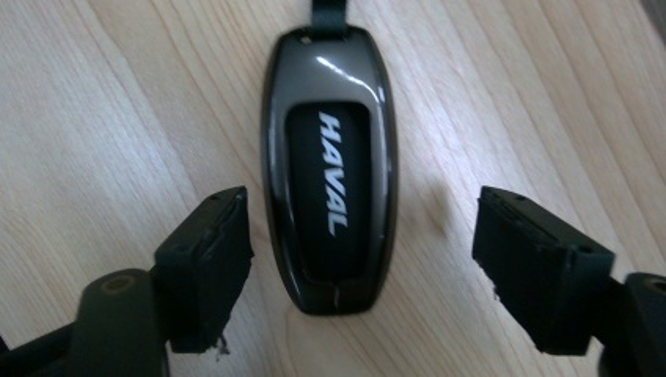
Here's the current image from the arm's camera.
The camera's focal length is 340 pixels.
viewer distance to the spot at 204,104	4.6 inches
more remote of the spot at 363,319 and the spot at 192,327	The spot at 363,319
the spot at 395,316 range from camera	4.7 inches
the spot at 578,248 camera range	2.4 inches
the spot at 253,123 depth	4.6 inches
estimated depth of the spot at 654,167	4.6 inches
